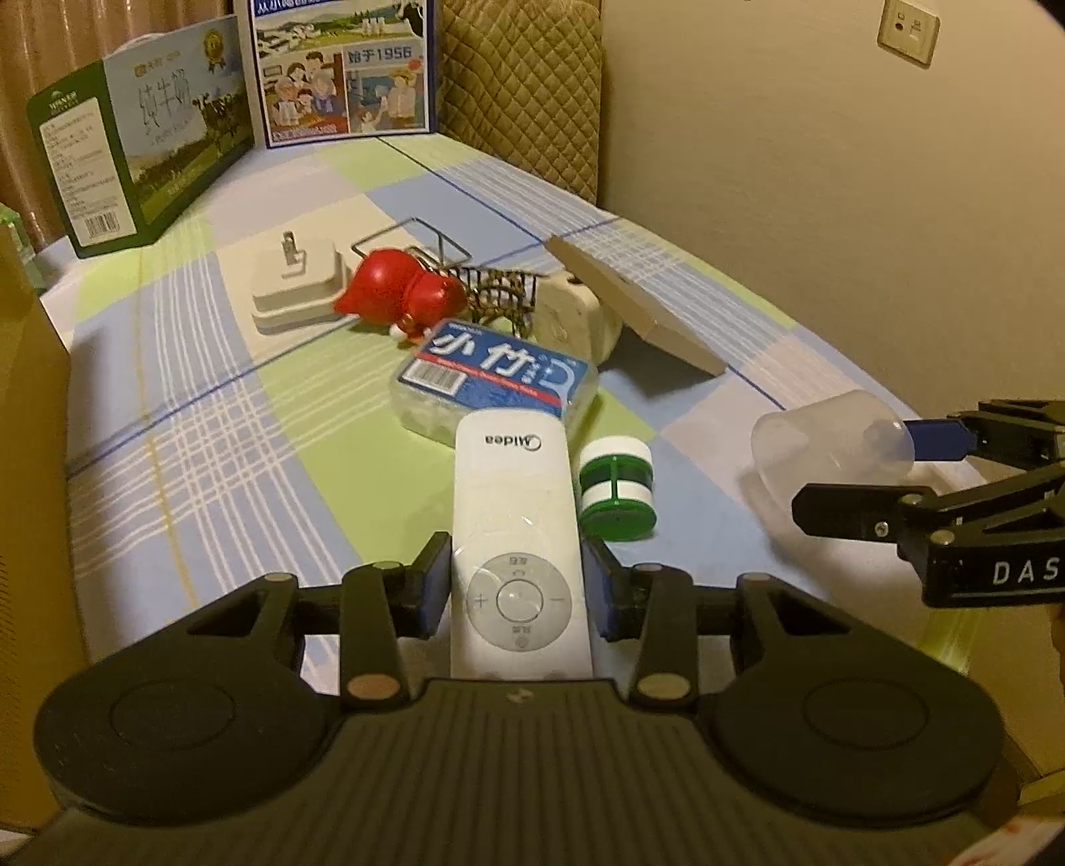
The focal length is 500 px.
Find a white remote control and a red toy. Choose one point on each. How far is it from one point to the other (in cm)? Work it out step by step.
White remote control: pixel (519, 621), depth ≈ 13.0 cm
Red toy: pixel (393, 293), depth ≈ 26.1 cm
Gap in the image plane ≈ 14.3 cm
Depth gap = 26.1 - 13.0 = 13.1 cm
Distance = √(gap in the image plane² + depth gap²) = √(14.3² + 13.1²) = 19.4 cm
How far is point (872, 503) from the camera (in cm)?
12.8
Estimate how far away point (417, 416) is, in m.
0.225
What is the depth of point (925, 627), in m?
0.165
